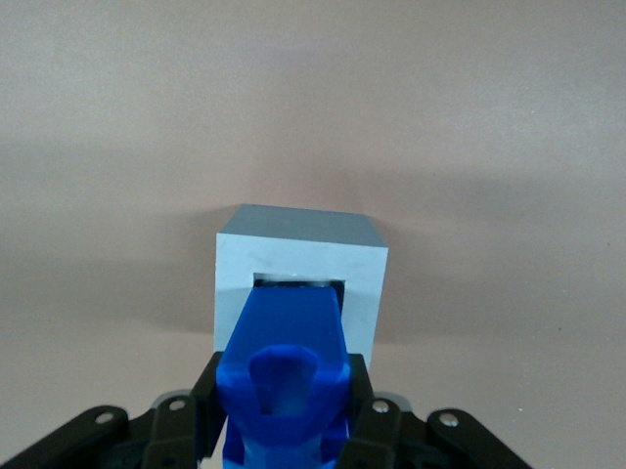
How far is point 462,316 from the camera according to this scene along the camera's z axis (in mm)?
302

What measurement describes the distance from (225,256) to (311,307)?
0.182ft

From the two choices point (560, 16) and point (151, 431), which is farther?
point (560, 16)

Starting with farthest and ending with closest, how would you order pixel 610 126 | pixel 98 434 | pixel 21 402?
1. pixel 21 402
2. pixel 610 126
3. pixel 98 434

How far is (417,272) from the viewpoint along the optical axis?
0.291 metres

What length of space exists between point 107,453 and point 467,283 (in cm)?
26.3

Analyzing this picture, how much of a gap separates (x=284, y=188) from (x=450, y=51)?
14.5cm

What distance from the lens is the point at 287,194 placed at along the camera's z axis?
27.1 cm

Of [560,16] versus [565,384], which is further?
[565,384]

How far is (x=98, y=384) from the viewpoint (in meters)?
0.307

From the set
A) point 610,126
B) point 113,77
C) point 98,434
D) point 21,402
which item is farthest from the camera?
point 21,402

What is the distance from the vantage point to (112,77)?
246 mm

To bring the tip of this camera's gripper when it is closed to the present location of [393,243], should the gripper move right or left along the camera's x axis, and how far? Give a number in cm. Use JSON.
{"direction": "right", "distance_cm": 6.7}

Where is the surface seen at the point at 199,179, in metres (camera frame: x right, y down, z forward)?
(-0.084, -0.039, 0.266)

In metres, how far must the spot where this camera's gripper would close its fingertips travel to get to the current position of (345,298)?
0.062

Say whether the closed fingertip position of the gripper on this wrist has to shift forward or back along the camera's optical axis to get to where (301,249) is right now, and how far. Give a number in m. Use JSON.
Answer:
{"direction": "forward", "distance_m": 0.045}

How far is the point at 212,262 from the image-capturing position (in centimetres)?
28.3

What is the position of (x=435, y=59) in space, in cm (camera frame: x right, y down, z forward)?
(7.9, -11.8, 25.1)

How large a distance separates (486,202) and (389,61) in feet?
0.405

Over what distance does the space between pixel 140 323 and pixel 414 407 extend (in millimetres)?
239

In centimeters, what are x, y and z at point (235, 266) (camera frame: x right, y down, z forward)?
(-4.3, 1.7, 20.0)

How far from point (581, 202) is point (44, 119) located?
38.7cm

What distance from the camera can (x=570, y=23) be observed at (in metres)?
0.248

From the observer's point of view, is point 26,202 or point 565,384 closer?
point 26,202

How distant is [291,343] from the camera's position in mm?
139

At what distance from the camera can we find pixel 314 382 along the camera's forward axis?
4.88 inches

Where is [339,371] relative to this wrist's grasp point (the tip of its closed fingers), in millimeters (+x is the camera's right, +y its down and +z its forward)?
(17, -8, -30)
